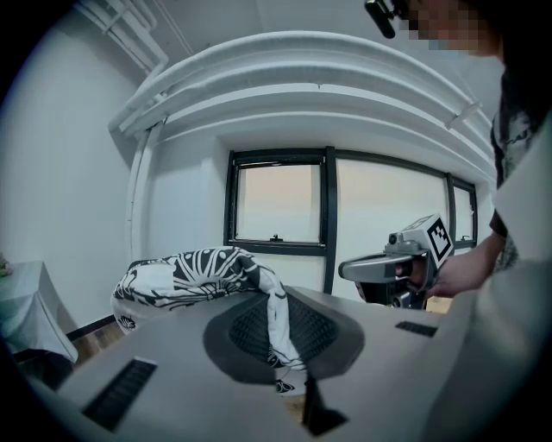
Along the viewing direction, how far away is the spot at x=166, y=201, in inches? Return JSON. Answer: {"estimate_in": 41.3}
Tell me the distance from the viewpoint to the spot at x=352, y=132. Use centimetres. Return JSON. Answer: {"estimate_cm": 89.5}
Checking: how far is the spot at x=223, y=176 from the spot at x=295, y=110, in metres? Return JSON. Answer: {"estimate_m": 0.880}
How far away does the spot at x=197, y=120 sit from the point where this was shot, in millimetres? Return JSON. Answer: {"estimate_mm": 1016}
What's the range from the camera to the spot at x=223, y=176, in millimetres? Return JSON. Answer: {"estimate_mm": 1182}
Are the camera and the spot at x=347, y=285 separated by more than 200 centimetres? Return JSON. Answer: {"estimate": false}
